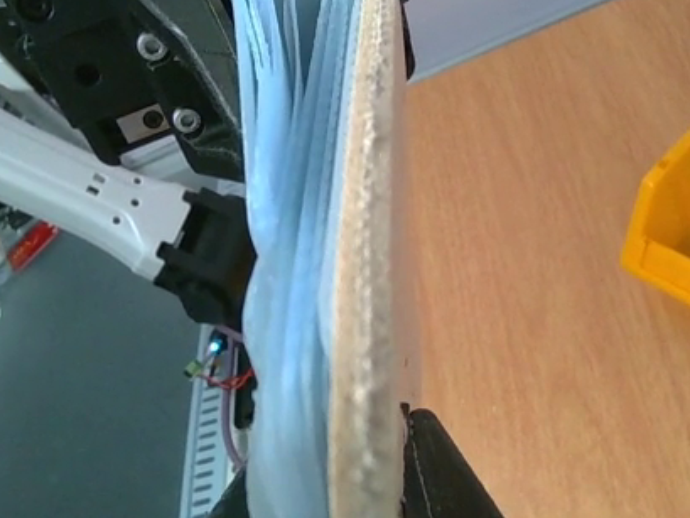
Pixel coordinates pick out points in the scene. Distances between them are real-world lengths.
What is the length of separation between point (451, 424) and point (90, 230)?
0.290 metres

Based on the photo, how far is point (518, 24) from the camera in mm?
711

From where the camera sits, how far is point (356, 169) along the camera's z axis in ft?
0.256

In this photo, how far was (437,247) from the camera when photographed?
22.31 inches

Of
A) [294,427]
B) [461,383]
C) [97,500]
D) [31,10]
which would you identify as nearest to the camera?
[294,427]

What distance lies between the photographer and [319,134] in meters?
0.085

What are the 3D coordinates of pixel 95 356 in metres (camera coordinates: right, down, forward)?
(-0.262, 0.102, 0.705)

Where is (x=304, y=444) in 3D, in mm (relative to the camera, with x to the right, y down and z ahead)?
(-4, 18, 68)

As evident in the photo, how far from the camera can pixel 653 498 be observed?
39.5 cm

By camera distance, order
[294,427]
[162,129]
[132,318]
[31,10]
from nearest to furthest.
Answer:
1. [294,427]
2. [31,10]
3. [162,129]
4. [132,318]

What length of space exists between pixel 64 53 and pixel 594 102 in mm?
495

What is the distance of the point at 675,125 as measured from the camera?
513mm

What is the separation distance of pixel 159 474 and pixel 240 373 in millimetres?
113

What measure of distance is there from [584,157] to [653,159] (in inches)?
2.13

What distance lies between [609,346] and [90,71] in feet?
1.268

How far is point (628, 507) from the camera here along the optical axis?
0.400 metres

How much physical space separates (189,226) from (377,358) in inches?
17.18

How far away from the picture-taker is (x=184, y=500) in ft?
1.824

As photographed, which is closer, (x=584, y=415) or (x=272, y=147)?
(x=272, y=147)

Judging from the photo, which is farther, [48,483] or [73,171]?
[48,483]

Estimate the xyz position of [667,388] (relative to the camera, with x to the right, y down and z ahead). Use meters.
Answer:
(0.204, 0.082, 0.422)

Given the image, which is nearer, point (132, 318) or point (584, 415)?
point (584, 415)

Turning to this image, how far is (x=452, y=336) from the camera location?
516 millimetres
